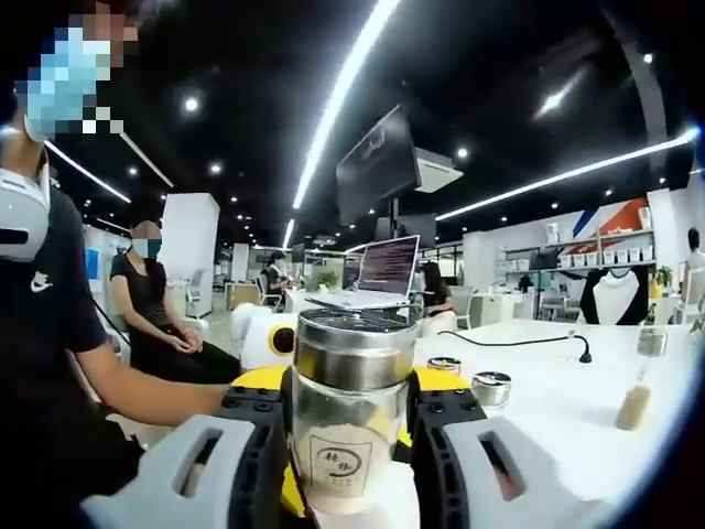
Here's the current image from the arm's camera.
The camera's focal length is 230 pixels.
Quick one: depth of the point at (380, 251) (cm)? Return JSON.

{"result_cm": 99.6}

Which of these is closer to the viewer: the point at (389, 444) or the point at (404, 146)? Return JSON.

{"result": "point at (389, 444)"}

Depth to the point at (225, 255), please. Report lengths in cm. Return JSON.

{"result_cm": 600.8}

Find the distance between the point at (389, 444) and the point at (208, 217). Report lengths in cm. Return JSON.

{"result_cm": 558.7}

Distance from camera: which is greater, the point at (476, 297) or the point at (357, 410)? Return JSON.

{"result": "point at (476, 297)"}

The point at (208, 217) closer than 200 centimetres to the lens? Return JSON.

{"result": false}

